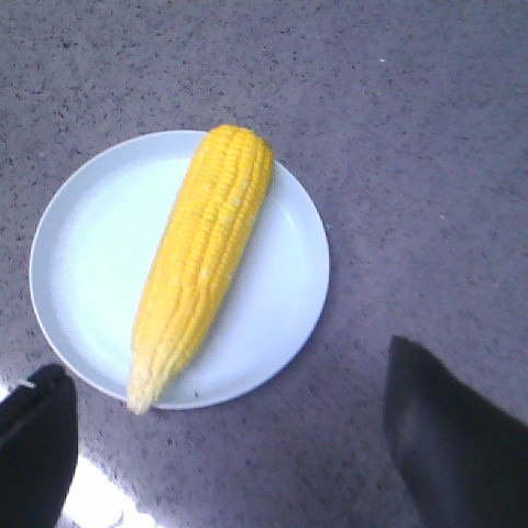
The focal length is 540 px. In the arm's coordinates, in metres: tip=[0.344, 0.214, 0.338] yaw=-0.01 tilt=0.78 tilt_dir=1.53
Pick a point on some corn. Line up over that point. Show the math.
Corn: at (229, 175)
Spot straight below the gripper: (227, 459)
Gap right in the picture ≈ 0.002 m
Gap up in the picture ≈ 0.151 m
Picture right, in the arm's axes = (cos(yaw), sin(yaw)) = (cos(-0.01), sin(-0.01)) = (1.000, -0.010)
Picture up, in the arm's axes = (-sin(yaw), cos(yaw)) = (0.010, 1.000)
Move = gap right × picture right + gap up × picture up = 0.002 × (1.000, -0.010) + 0.151 × (0.010, 1.000) = (0.004, 0.151) m
Target = tip + move = (0.344, 0.214) + (0.004, 0.151) = (0.348, 0.365) m
Length of the move = √(0.004² + 0.151²) = 0.151 m
Lined up to begin with (within 0.02 m)? 0.151 ≥ 0.02, so no
